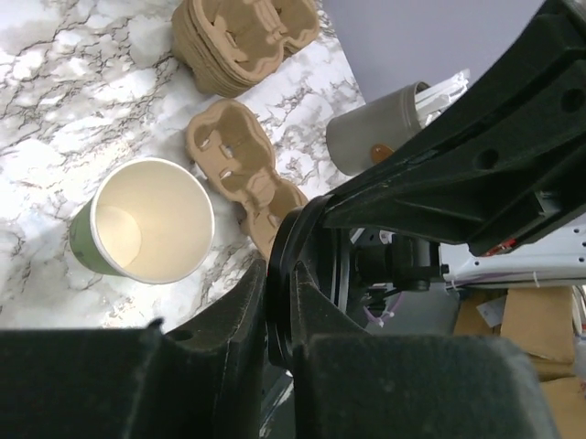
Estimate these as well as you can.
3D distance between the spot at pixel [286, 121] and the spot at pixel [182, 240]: 30.2 centimetres
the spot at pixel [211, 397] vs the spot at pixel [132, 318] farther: the spot at pixel [132, 318]
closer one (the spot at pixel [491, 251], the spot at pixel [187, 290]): the spot at pixel [491, 251]
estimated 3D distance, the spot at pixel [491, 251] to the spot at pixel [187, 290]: 29.2 centimetres
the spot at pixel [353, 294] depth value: 56.9 centimetres
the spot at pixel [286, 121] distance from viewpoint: 53.0 centimetres
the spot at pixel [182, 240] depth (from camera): 29.0 centimetres
